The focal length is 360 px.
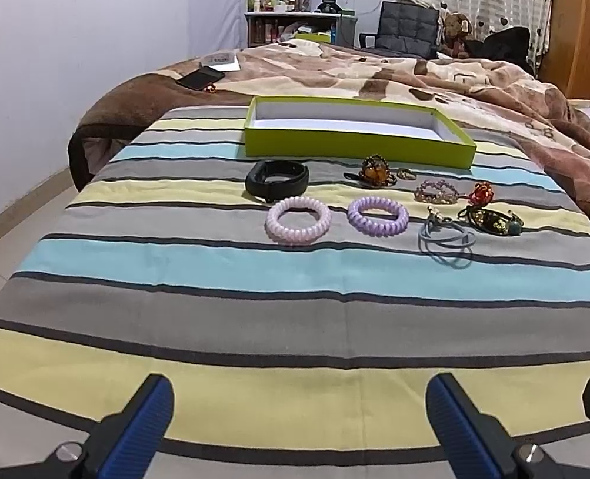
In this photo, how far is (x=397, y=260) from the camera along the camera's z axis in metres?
0.252

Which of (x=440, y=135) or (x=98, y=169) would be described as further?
(x=98, y=169)

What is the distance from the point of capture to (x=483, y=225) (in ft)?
0.988

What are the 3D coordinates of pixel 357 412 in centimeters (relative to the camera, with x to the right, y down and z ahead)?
(3.0, 8.2, 15.6)

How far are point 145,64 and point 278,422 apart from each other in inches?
79.34

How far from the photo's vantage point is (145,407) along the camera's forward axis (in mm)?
87

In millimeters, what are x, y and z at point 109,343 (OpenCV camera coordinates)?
(-108, 57, 183)

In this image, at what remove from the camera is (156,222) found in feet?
0.933

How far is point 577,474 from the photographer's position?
0.052 metres

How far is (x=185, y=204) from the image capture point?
12.12 inches

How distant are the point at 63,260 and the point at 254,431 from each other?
20.1cm

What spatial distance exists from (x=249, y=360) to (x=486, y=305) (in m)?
0.161

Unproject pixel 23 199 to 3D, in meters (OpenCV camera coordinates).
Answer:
(-1.154, -0.207, 1.226)

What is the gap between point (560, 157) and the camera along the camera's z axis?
0.705m

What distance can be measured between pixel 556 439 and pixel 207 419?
0.185 m

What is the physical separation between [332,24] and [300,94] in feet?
6.041

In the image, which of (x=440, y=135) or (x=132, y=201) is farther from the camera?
(x=440, y=135)

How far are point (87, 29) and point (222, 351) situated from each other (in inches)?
68.71

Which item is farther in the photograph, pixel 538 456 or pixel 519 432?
pixel 519 432

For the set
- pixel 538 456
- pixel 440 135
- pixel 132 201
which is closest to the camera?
pixel 538 456

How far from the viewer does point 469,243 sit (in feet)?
0.908

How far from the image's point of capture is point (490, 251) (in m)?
0.270

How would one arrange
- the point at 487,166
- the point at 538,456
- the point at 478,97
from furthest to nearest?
1. the point at 478,97
2. the point at 487,166
3. the point at 538,456
